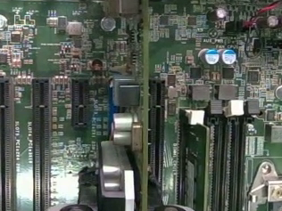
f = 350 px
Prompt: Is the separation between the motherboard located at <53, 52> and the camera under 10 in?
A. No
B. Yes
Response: B. Yes

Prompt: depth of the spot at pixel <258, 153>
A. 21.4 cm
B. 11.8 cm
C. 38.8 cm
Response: A. 21.4 cm

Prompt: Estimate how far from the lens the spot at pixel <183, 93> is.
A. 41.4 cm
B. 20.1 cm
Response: B. 20.1 cm

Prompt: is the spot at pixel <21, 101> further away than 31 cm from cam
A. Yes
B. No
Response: B. No

